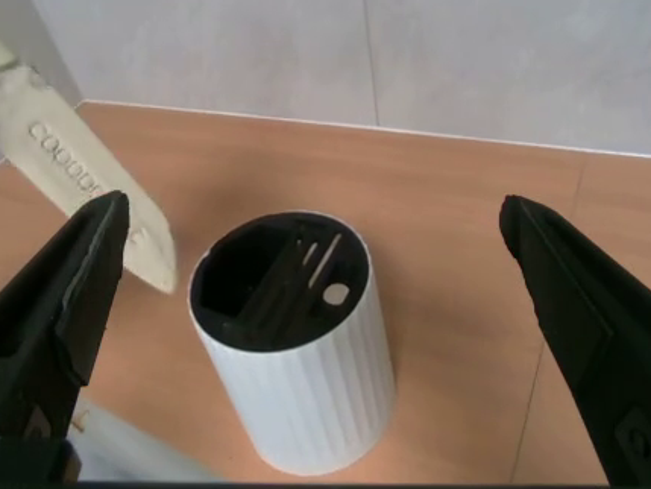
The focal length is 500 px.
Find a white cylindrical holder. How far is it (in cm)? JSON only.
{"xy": [295, 342], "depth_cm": 35.0}
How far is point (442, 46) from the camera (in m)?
0.73
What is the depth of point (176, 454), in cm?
51.7
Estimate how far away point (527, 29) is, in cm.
66.0
